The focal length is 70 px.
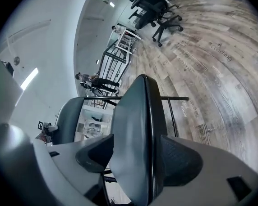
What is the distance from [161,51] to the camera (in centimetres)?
78.5

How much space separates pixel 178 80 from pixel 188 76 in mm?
98

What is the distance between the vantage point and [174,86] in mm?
516

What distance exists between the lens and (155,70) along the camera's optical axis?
0.824 metres

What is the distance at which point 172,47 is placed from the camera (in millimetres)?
609

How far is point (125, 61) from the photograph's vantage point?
2370mm

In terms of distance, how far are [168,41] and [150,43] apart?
0.651 m

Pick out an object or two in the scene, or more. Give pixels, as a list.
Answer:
- squarer padded panel (134,121)

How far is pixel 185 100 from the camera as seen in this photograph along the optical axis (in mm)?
413

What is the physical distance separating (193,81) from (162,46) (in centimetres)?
81.6

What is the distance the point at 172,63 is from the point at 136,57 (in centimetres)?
143.9

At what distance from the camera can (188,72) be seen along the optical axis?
41.2cm

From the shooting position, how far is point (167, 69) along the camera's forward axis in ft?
2.073

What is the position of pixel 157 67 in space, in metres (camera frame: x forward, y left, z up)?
(0.784, -0.366, 0.457)

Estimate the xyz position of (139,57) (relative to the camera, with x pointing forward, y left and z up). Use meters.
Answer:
(1.503, -0.235, 1.129)
